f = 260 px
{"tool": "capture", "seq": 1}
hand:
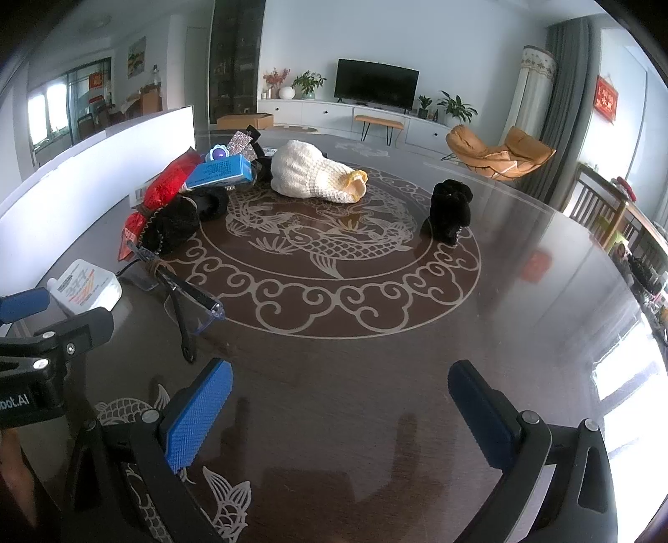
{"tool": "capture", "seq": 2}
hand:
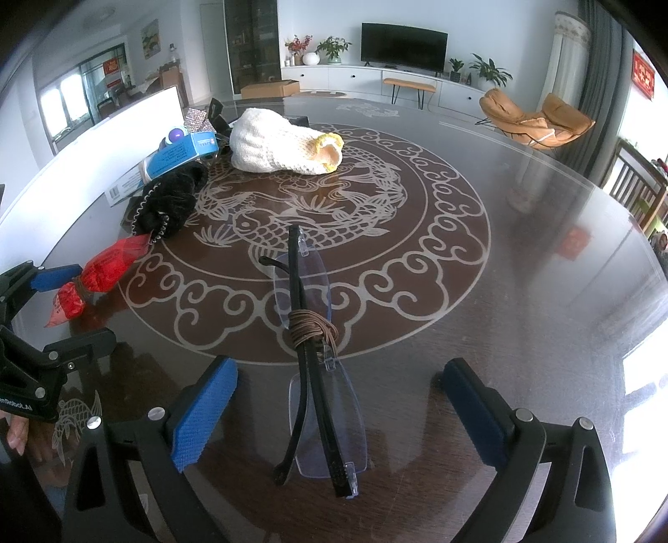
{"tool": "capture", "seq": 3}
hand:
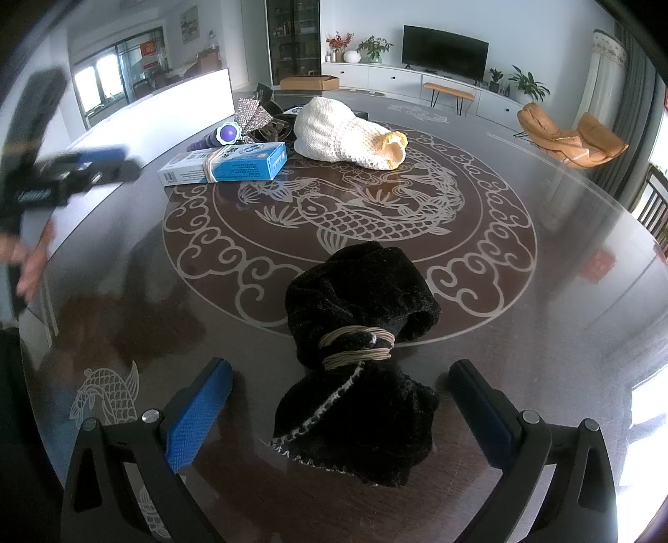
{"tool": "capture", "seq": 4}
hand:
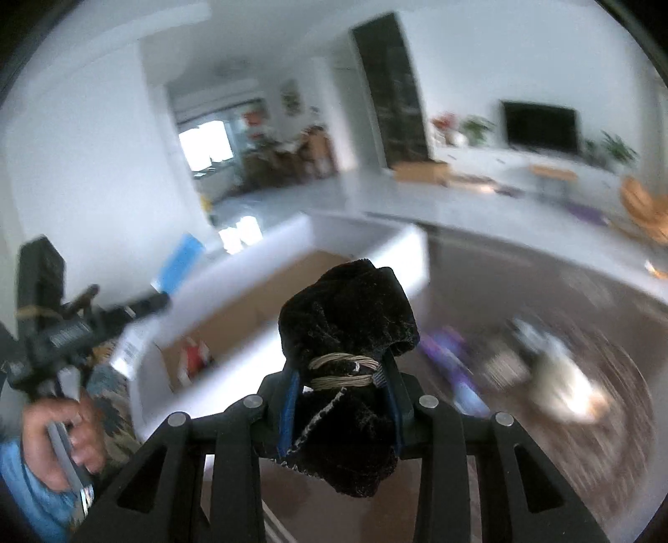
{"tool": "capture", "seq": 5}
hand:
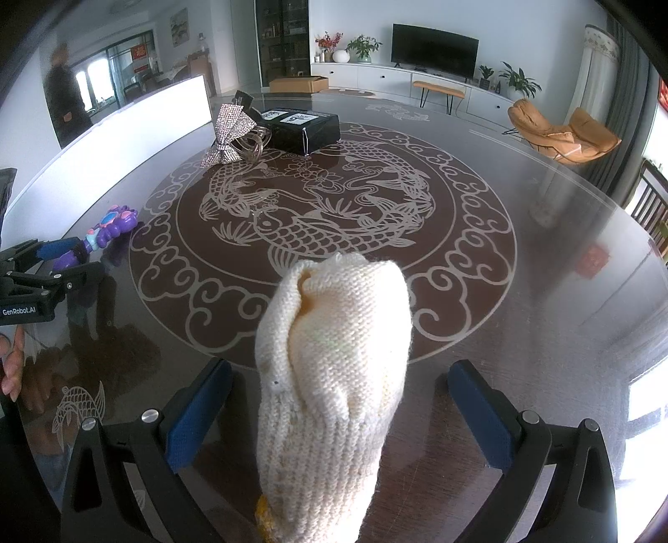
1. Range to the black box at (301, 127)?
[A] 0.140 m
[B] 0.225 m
B
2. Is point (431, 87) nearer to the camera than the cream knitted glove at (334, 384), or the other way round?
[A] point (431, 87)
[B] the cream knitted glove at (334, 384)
B
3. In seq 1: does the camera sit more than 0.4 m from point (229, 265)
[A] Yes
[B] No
B
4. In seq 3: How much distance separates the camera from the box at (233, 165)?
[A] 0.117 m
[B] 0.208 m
B
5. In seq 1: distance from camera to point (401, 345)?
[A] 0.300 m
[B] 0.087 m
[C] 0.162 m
C
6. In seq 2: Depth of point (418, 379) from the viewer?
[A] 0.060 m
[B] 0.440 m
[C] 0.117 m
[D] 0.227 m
C
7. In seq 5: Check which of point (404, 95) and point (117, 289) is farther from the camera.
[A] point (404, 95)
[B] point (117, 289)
A
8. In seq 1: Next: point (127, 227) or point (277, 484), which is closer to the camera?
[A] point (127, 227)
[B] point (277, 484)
B
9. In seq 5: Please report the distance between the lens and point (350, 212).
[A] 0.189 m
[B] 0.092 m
A
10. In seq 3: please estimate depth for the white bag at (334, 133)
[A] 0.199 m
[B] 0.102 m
A
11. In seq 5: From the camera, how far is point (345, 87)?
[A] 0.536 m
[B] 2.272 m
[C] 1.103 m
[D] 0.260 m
B
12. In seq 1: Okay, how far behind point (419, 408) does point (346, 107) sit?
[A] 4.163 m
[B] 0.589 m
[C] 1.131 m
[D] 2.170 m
D
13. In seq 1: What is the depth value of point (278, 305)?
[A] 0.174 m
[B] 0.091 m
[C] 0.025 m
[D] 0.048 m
A
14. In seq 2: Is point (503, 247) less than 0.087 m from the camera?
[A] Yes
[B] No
B
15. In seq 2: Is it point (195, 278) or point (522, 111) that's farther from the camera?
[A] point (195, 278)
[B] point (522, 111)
B
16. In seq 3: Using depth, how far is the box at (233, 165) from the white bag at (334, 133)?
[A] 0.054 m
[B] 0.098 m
B
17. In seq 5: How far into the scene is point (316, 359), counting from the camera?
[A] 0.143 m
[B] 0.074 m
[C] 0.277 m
B
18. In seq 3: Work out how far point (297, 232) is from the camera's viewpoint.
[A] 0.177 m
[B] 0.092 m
A
